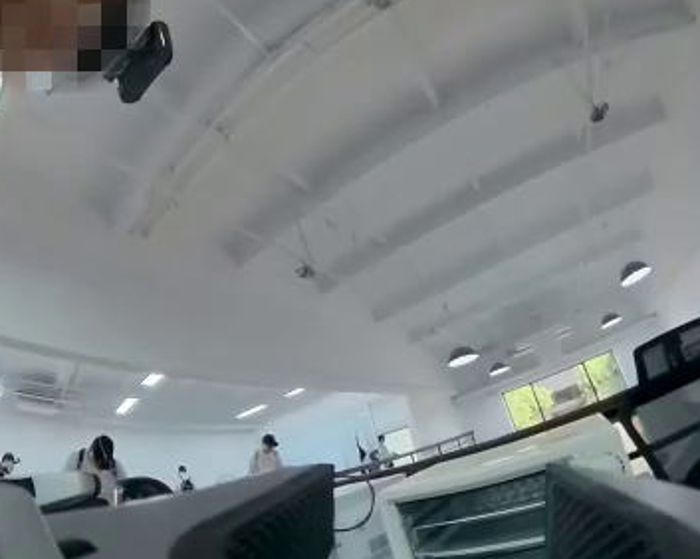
From the camera's viewpoint, the farther of the point at column 282, row 159 and the point at column 615, row 353 is the point at column 615, row 353.
Between the point at column 199, row 254 and the point at column 258, row 113, the one lying at greater depth is the point at column 199, row 254.
From the viewpoint of this photo, the point at column 675, row 115 is two hundred ten centimetres away.
The point at column 534, row 262 appears at a camera distance of four hundred thirty-three centimetres.
